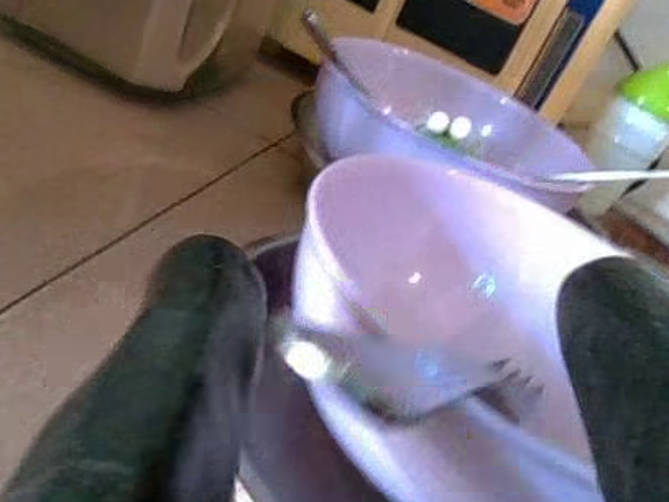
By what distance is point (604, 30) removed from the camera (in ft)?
1.246

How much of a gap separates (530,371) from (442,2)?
0.254 metres

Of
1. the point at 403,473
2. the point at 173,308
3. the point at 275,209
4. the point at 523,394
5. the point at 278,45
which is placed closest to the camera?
the point at 173,308

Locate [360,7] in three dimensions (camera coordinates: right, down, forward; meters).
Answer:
(0.016, -0.150, 0.408)

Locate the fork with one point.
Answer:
(403, 379)

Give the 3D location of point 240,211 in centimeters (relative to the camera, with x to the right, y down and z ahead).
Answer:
(-4.1, -1.7, 29.2)

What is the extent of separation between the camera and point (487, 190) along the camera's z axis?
0.775ft

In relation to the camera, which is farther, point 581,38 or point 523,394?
point 581,38

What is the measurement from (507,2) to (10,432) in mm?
340

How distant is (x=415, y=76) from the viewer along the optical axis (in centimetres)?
36.5

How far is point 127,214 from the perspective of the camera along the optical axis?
0.847ft

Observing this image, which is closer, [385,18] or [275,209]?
[275,209]

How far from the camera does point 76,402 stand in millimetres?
67

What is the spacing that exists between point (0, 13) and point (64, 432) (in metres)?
0.323

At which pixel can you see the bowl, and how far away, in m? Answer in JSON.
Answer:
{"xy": [477, 274], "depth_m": 0.233}

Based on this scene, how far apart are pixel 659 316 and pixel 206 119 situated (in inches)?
11.92

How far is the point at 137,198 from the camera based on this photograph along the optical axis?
270mm

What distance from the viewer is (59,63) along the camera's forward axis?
1.102ft

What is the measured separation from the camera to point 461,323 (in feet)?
0.744
